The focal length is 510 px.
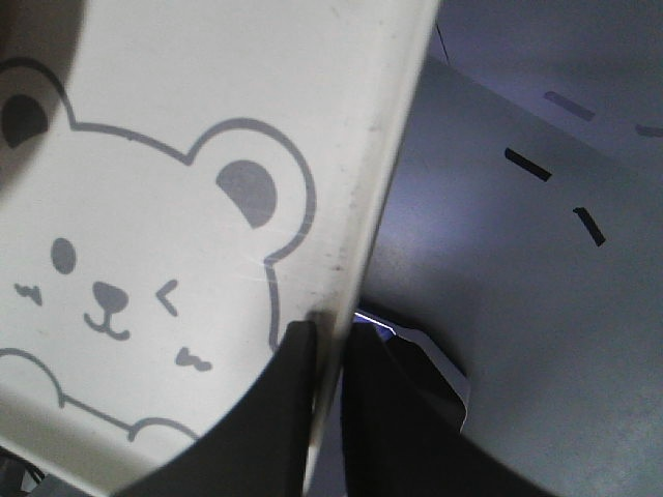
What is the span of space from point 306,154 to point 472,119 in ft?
2.890

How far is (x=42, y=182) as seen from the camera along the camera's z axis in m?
0.143

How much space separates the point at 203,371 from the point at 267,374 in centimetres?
5.4

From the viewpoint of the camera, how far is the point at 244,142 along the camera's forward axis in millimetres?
122

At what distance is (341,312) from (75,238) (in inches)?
3.14

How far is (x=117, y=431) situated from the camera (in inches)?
5.97

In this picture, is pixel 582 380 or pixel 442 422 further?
pixel 582 380

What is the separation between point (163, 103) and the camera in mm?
127

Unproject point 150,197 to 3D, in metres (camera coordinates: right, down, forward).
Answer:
(-0.047, -0.009, 0.133)

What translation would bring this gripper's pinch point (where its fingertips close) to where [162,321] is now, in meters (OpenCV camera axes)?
(-0.046, -0.005, 0.018)

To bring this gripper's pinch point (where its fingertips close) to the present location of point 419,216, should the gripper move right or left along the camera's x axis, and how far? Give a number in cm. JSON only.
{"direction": "right", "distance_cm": 16.7}

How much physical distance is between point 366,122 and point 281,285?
1.73 inches

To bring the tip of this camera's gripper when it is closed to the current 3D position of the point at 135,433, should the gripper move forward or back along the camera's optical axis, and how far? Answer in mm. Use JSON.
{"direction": "forward", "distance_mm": 29}

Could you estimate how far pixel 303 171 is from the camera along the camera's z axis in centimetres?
11.8

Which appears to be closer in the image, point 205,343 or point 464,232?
point 205,343

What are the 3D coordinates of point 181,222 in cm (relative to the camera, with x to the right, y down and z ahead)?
(-3.8, -0.2, 13.1)

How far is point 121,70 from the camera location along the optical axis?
0.129 meters

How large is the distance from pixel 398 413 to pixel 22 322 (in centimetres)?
13.0

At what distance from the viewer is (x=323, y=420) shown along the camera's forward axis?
0.111 meters

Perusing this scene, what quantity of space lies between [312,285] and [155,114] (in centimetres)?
5.8

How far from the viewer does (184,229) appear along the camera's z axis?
131 mm

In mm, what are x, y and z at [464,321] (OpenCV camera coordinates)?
(260, 179, 1001)

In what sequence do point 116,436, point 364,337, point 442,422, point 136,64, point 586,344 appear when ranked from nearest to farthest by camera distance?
point 442,422 < point 364,337 < point 136,64 < point 116,436 < point 586,344

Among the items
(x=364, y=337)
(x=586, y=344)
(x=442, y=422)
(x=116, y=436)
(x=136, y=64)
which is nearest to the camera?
(x=442, y=422)

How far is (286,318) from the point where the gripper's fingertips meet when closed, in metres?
0.015

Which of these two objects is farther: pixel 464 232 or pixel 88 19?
pixel 464 232

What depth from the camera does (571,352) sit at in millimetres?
969
